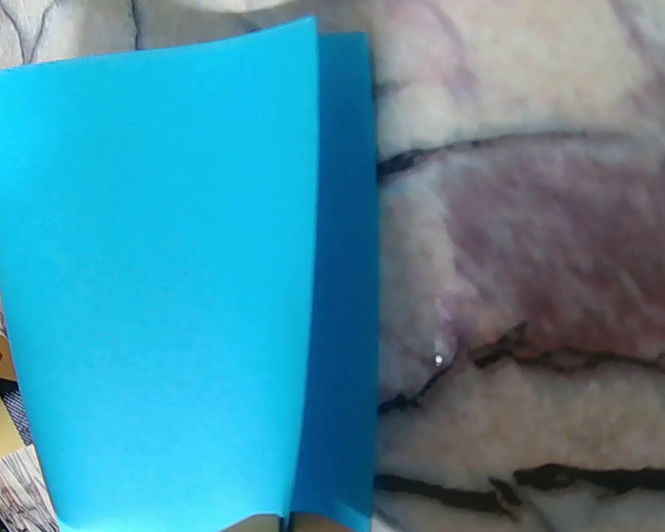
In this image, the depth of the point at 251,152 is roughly 8.2 centimeters.
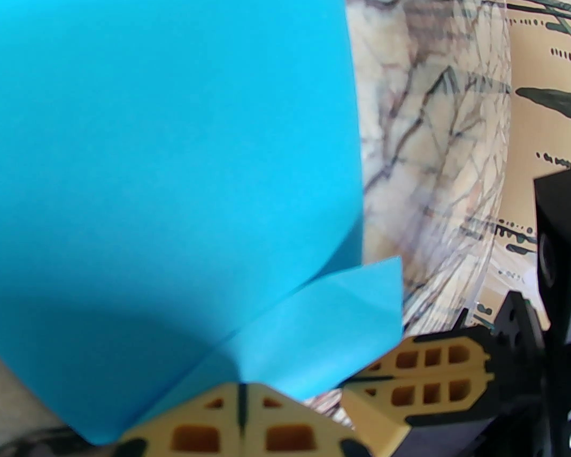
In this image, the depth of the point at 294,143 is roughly 7.9 centimeters.
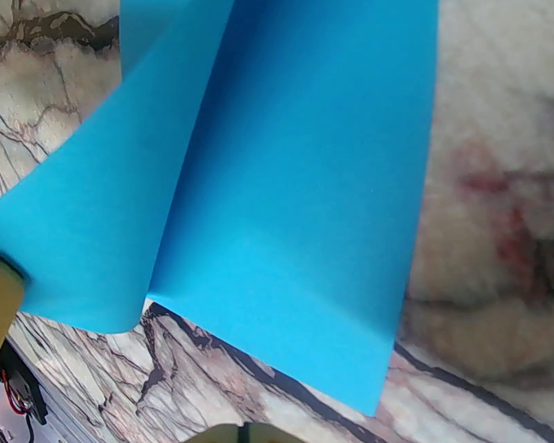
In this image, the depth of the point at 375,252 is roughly 10.3 centimeters.
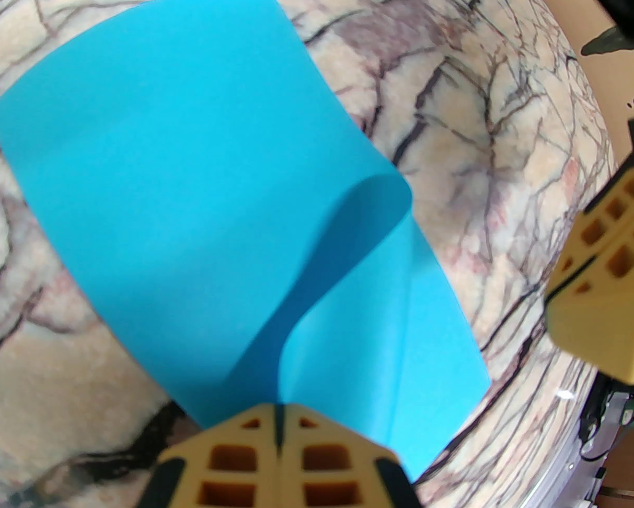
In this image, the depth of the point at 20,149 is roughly 6.3 centimeters.
